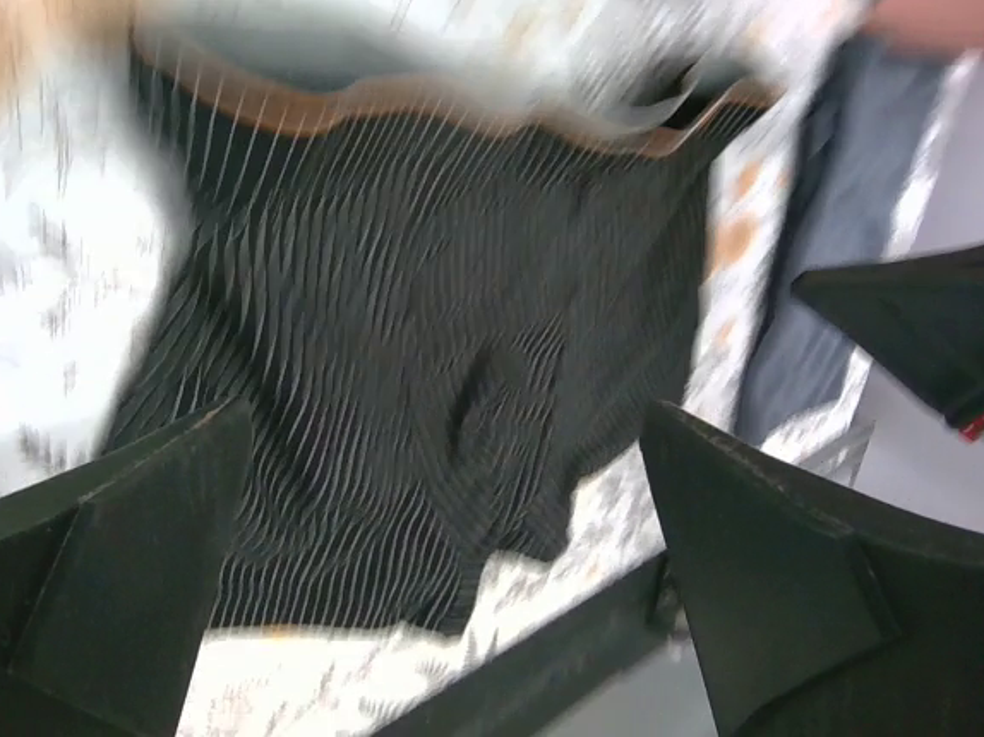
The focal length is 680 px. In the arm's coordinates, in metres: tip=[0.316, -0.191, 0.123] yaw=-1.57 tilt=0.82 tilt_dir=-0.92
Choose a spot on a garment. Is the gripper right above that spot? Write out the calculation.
Garment: pixel (439, 283)
Going straight down, the gripper lands at: (262, 298)
Offset right in the image ≈ 0.072 m
Offset up in the image ≈ -0.011 m (measured in the arm's xy plane; from this camera angle, the point appears above the landing spot)
Image right, in the arm's axes = (cos(yaw), sin(yaw)) = (cos(-1.57), sin(-1.57)) = (0.001, -1.000)
Image up, in the arm's axes = (-sin(yaw), cos(yaw)) = (1.000, 0.001)
Move = offset right · image right + offset up · image up = 0.072 · (0.001, -1.000) + (-0.011) · (1.000, 0.001) = (-0.011, -0.072) m
Goal = tip + move = (0.316, -0.191) + (-0.011, -0.072) = (0.305, -0.263) m
Length of the move = √((-0.011)² + (-0.072)²) = 0.073 m
Lined up (within 0.02 m)? 0.073 ≥ 0.02, so no
